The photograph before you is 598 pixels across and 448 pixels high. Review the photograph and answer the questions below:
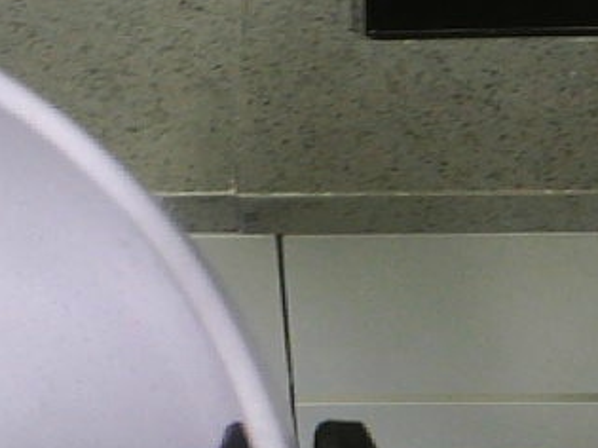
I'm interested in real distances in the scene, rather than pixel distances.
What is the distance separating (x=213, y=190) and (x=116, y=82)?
0.07 m

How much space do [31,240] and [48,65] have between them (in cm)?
29.6

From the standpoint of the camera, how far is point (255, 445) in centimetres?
10.5

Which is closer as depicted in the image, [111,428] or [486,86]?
[111,428]

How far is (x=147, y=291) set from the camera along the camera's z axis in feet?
0.46

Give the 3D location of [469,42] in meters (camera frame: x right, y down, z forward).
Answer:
(0.076, -0.081, 0.423)

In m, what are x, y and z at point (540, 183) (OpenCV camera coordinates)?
(0.101, -0.017, 0.395)

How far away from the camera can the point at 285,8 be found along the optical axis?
441 mm

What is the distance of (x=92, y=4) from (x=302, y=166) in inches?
5.11

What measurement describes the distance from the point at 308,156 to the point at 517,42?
0.349 feet

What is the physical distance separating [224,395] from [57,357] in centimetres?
3.2

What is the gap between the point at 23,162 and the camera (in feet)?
0.46

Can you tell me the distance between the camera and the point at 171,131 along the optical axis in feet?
1.35

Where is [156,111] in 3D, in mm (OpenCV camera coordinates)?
(-63, -50, 416)

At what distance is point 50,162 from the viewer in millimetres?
137

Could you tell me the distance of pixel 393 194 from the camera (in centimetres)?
39.7

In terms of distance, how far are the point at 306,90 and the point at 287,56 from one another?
20 millimetres

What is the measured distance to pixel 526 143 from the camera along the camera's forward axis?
40.3 cm

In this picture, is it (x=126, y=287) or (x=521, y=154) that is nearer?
(x=126, y=287)

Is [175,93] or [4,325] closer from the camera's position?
[4,325]

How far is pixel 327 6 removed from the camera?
44.1 centimetres
